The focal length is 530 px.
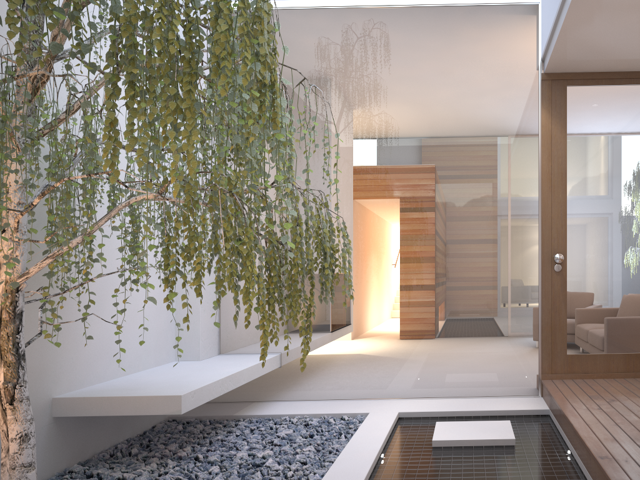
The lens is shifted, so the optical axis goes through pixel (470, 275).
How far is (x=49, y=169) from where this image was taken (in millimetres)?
1617

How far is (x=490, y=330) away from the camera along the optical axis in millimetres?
4226

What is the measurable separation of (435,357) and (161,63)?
3.21 meters

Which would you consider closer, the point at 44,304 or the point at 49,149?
the point at 44,304

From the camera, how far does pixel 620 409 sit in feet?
10.7

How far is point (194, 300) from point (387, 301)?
1.43 meters

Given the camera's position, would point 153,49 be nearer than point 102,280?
Yes

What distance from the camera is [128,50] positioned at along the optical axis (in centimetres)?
135

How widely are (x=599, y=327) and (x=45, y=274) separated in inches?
140

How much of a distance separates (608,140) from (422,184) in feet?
5.01

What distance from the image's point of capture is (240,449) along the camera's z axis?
3164mm

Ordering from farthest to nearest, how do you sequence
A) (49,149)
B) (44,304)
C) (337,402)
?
1. (337,402)
2. (49,149)
3. (44,304)

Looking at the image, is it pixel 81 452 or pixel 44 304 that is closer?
pixel 44 304

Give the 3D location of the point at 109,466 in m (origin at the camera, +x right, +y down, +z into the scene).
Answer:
(-1.96, 1.06, 2.90)

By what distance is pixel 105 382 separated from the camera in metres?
3.17

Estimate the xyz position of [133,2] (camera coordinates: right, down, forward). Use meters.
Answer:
(-0.86, -0.69, 1.33)

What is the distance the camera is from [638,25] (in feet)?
11.3

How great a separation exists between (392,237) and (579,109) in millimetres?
1811

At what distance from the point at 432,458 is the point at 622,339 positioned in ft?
6.45

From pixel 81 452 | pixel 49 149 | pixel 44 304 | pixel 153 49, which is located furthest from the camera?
pixel 81 452

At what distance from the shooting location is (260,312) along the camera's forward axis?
209 cm

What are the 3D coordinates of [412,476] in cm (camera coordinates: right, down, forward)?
(-27, 104, 272)

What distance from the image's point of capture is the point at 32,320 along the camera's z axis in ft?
8.69
